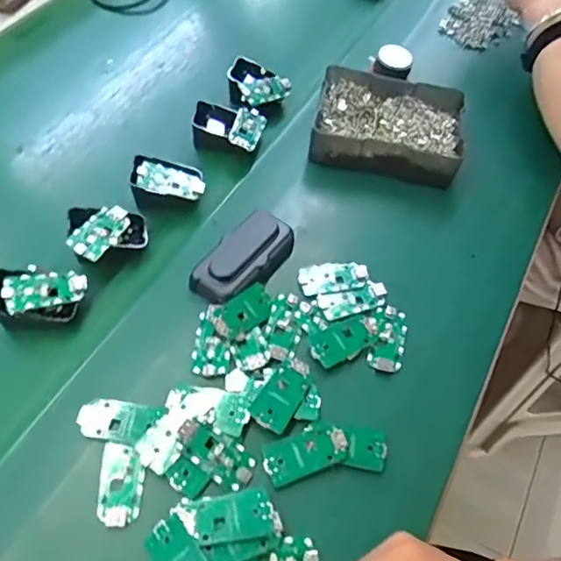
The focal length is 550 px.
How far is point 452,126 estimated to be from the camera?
0.608 m

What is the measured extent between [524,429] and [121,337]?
0.879 meters

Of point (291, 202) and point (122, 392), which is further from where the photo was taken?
point (291, 202)

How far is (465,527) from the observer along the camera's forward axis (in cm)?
105.2

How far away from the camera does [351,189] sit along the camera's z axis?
589 millimetres

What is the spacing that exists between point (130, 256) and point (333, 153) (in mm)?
236

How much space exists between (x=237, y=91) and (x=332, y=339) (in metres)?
0.327

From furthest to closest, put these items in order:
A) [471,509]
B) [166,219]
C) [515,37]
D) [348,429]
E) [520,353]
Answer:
[471,509]
[520,353]
[515,37]
[166,219]
[348,429]

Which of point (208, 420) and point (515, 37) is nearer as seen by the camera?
point (208, 420)

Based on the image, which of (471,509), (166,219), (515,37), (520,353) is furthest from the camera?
(471,509)

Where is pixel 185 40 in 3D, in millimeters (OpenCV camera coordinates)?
(-127, -319, 725)

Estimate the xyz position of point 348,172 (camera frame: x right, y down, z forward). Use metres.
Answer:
(0.073, -0.117, 0.590)

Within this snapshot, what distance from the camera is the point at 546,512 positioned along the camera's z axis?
1081 mm

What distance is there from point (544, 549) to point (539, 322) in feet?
1.592

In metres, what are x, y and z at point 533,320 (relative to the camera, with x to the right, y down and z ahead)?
(0.411, 0.065, 0.886)

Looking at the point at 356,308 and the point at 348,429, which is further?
the point at 356,308

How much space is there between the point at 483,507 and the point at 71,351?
3.009 feet

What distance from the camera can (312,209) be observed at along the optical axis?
0.568 metres

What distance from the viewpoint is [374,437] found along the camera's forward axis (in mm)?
428

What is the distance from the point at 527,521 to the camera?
1070 millimetres

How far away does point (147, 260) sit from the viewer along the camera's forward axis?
52.5cm

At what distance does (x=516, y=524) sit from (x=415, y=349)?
0.791m

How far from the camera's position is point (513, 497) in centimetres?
109.0
